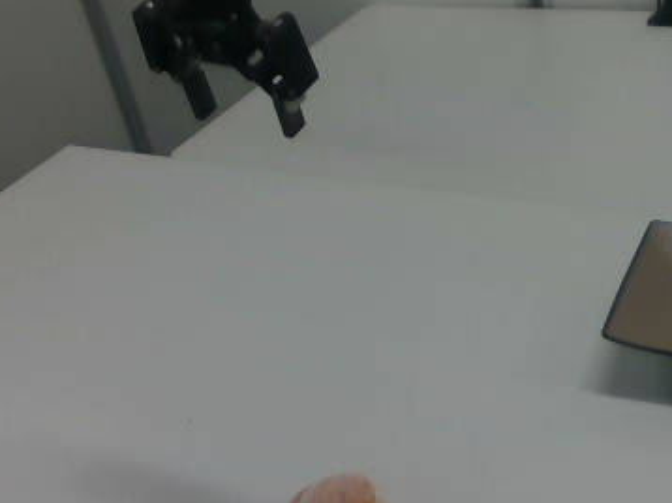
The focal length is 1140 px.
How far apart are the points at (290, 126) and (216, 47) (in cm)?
8.4
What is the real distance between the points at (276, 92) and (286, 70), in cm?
2.8
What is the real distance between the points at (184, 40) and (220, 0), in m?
0.06
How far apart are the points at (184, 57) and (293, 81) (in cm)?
9.9
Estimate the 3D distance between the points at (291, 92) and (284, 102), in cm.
2.5
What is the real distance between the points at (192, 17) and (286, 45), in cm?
7.0
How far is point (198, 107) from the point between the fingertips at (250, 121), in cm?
4.6
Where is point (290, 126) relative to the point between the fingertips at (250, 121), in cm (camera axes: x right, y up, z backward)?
3.7, -0.8, 3.4
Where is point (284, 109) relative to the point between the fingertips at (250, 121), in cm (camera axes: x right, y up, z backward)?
3.4, 0.4, 4.5
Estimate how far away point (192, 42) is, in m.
0.87
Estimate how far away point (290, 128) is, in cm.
89.7
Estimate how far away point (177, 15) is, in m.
0.82
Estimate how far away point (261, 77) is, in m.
0.87
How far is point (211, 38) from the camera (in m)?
0.86
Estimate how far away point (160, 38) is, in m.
0.91
